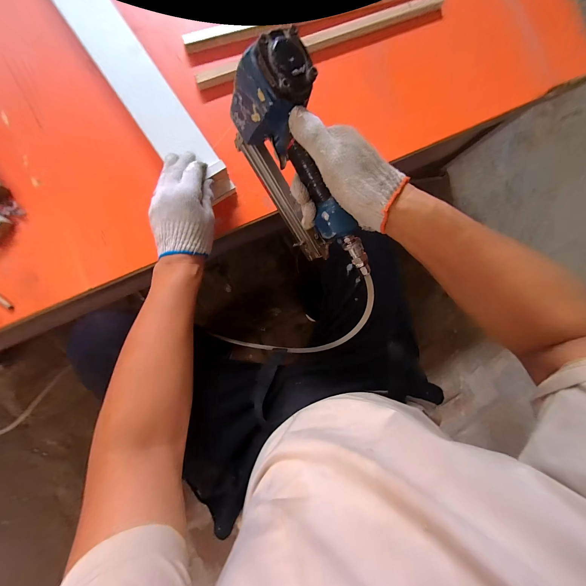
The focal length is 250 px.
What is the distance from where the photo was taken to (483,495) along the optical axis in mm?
189

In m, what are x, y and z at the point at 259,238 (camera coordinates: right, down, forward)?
(-0.121, -0.196, 0.905)

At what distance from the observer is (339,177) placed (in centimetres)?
25.1

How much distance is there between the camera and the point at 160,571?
0.183 meters

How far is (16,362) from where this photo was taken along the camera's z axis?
802mm

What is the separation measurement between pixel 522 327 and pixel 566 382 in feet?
0.205

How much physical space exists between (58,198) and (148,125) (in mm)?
194

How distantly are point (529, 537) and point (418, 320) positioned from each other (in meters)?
1.011

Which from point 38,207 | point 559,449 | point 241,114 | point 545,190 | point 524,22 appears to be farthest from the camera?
point 545,190

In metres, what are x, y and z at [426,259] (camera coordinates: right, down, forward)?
(0.156, -0.040, 0.295)

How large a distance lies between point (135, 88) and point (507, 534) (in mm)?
677

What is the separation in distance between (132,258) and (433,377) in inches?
45.97

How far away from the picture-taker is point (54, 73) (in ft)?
1.358

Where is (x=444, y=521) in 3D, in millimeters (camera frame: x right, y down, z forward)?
(103, 154, 170)

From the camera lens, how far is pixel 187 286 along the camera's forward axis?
351mm

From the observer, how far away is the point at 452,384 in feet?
3.453

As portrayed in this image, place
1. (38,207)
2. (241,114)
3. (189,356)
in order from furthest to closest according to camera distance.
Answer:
(38,207) > (189,356) > (241,114)

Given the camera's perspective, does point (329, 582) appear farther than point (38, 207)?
No

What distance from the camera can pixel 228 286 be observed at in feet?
2.981

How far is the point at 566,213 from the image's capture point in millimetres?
1193

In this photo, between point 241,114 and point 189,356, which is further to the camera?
point 189,356

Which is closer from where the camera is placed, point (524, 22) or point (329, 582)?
point (329, 582)

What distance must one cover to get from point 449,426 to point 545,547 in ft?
3.522
